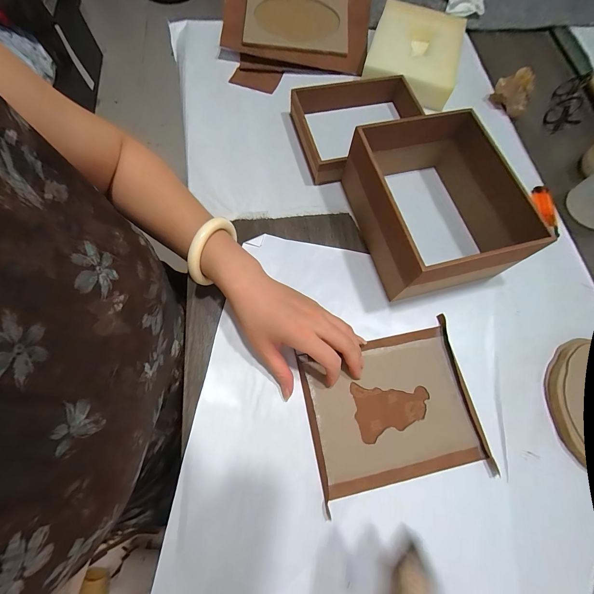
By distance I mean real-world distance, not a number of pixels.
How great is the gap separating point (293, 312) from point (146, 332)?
0.132 meters

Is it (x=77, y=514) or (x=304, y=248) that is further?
(x=304, y=248)

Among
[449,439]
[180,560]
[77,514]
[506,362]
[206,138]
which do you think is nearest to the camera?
[77,514]

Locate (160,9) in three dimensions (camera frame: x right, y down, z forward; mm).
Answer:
(-783, -1648, 1634)

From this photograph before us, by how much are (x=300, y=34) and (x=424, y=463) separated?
0.886 meters

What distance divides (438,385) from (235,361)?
24.2cm

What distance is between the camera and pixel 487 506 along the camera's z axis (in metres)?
0.291

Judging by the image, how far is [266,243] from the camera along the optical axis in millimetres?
391

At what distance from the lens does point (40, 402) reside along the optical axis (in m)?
0.154

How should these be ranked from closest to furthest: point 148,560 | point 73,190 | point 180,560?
point 73,190 < point 180,560 < point 148,560

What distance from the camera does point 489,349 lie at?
1.188ft

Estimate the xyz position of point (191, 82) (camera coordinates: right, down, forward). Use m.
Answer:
(-0.210, -0.427, 0.567)

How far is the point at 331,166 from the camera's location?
0.424 metres

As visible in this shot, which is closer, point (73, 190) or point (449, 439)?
point (73, 190)

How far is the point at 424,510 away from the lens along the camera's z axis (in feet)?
0.948

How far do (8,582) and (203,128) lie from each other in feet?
2.348

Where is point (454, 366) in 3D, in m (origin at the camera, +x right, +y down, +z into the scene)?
(0.193, 0.085, 0.349)

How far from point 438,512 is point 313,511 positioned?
0.126 meters

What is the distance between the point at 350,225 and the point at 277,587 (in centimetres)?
41.6

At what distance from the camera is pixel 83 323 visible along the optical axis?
0.595 feet

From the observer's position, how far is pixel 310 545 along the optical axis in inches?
11.05

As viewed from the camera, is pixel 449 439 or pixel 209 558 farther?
pixel 449 439

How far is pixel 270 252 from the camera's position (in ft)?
1.272
